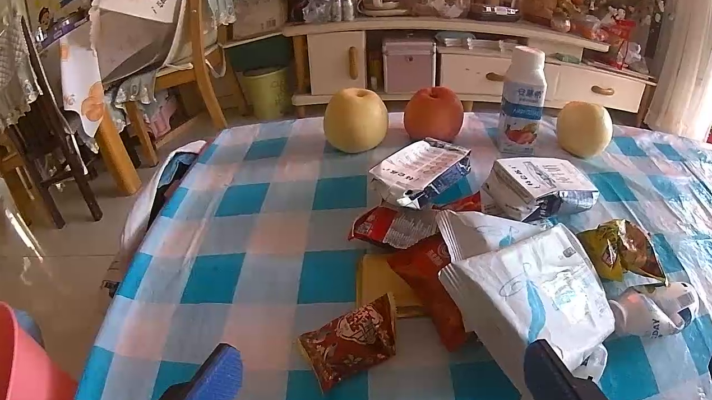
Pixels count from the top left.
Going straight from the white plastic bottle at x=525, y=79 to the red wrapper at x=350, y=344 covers 34 cm.
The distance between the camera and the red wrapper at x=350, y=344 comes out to 21 cm.
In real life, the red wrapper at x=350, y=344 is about 6 cm long.
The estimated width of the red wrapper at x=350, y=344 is 4 cm.
